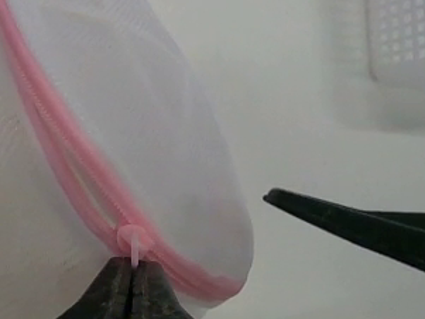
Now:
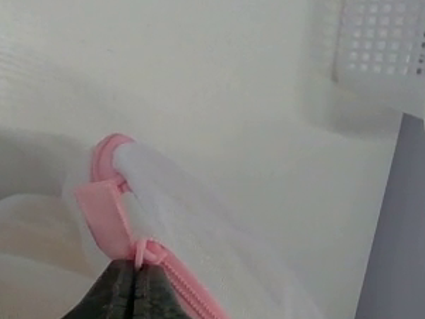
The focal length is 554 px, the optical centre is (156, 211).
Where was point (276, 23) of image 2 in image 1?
[278, 35]
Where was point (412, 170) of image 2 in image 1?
out of view
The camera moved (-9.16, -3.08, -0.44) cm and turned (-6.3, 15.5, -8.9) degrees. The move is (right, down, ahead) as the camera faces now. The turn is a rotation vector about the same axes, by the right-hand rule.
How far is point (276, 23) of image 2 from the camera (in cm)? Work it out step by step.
In image 1: (278, 35)
Lens distortion: small
Without the rotation = (278, 35) rotated by (6.3, -15.5, 8.9) degrees = (159, -19)
Parallax in x = 159 - 276 = -117 px
Pixels from centre = 159 - 156 = 3 px
Depth = (focal length · move right - pixels from centre · move ahead) / parallax = (554 · (-9.16) - 3 · (-0.44)) / (-117) = (-5074.64 - (-1.32)) / (-117) = -5073.32 / (-117) = 43.4 cm
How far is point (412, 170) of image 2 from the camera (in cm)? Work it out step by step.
In image 1: out of view, so can't triangulate
Depth ≈ 76.2 cm
